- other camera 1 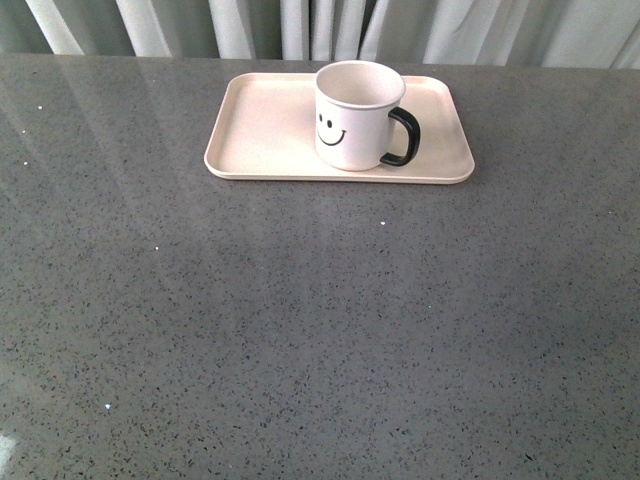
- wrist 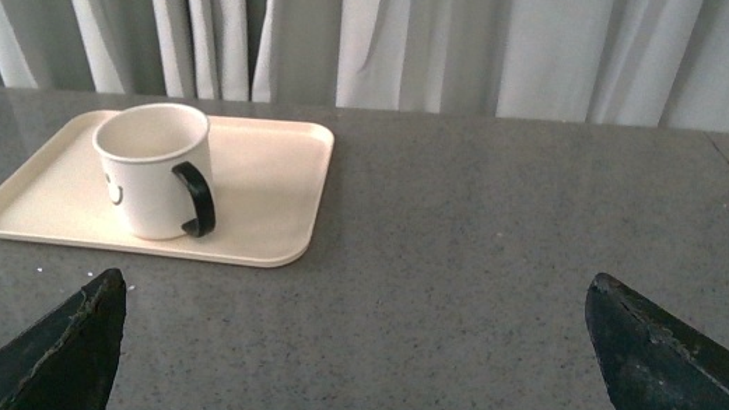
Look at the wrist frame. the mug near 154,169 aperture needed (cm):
8.2
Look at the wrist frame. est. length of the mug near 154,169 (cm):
12.2
